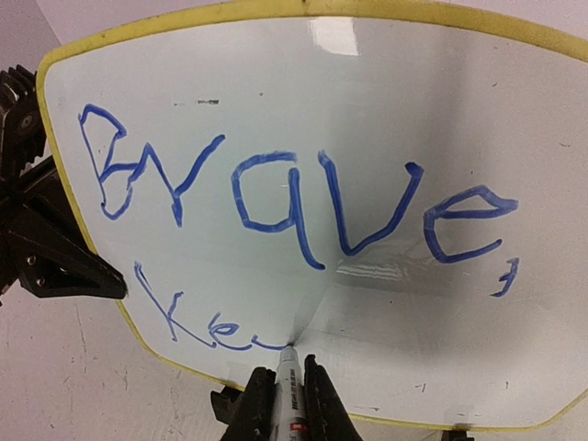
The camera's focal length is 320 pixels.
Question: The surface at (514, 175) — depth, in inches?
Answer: 2.6

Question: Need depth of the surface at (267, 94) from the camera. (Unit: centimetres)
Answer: 7.8

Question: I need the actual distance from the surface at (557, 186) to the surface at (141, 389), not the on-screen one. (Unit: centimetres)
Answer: 29.4

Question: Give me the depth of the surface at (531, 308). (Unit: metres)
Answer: 0.087

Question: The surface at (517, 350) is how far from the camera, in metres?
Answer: 0.100

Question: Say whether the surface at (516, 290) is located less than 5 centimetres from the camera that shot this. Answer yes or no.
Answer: no

